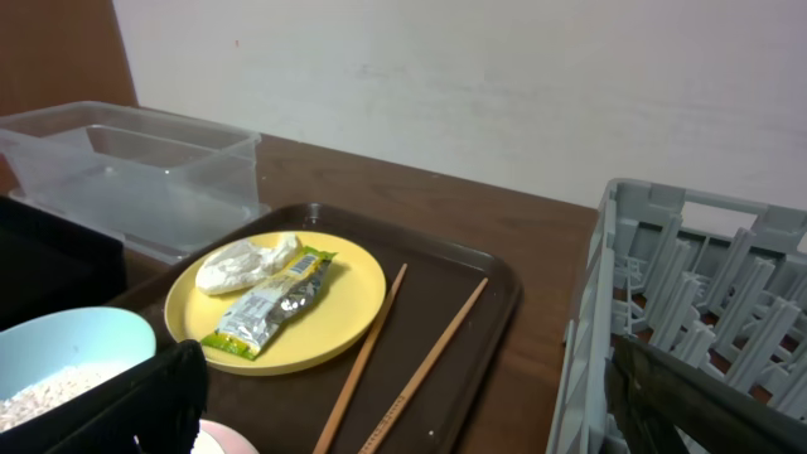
Q1. If a tag for the gripper must sit beside it facing away from the white tissue, should it go on the gripper's left or right side?
A1. right

Q2. Nudging the white tissue so it sits nearer the image's vertical centre line means moving it which way, right or left?
A2. right

